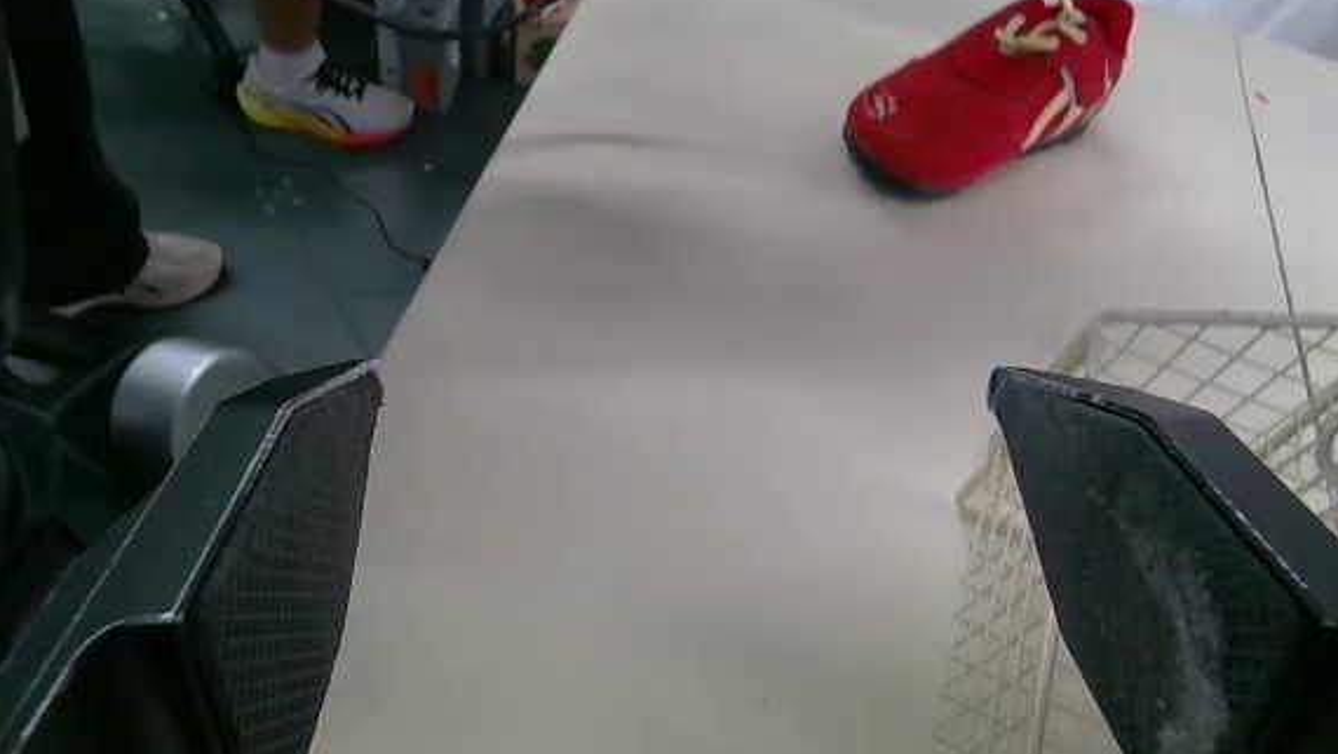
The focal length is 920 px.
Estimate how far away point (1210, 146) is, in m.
0.484
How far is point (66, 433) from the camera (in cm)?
41.6
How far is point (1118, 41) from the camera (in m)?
0.454
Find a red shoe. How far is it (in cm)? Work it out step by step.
Position in the image: (1015, 88)
Edges: (964, 34), (1035, 151)
Size in pixels = √((1035 - 964)² + (151 - 34)²) = 137 px
Physical size ≈ 6.6 cm
Depth = focal length · physical size / size in pixels = 920 · 6.6 / 137 = 44.3 cm
